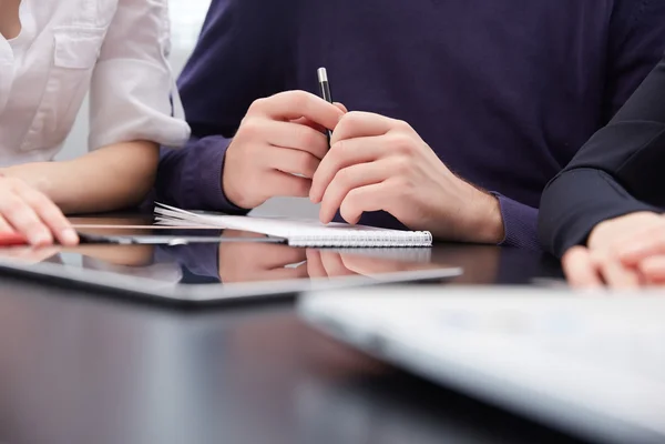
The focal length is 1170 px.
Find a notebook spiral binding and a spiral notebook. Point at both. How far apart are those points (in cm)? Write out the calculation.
Notebook spiral binding: at (364, 239), depth ≈ 77.9 cm
Spiral notebook: at (297, 230), depth ≈ 80.7 cm
Difference across the image ≈ 4.6 cm
Depth difference = 80.7 − 77.9 = 2.8 cm
Total distance = √(difference across the image² + depth difference²) = √(4.6² + 2.8²) = 5.4 cm
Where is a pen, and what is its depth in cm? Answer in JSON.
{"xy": [325, 93], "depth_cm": 96.6}
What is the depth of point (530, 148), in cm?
113.9
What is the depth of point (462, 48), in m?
1.13
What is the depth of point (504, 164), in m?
1.13
